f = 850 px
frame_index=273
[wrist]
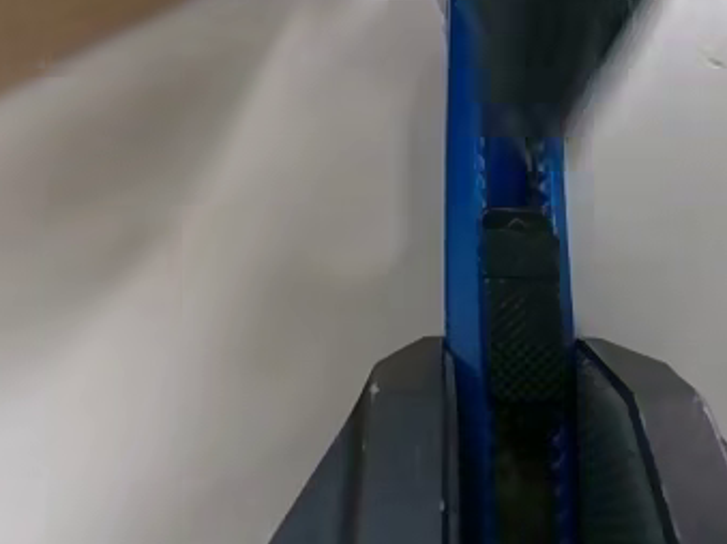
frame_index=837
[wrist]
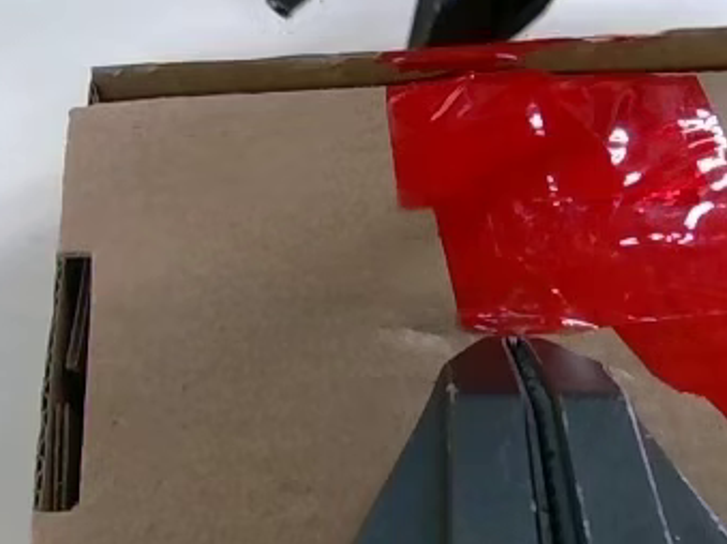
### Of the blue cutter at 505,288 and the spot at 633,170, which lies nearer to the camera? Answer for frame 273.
blue cutter at 505,288

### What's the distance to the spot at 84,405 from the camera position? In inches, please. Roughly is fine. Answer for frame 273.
5

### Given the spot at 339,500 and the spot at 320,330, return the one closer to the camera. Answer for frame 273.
spot at 339,500

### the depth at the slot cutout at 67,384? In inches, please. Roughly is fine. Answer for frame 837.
4

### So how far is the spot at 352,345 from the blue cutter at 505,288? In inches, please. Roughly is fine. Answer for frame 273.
1

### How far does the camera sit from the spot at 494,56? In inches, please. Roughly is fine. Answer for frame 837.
5

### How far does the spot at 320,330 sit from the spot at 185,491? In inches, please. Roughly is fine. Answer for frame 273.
1

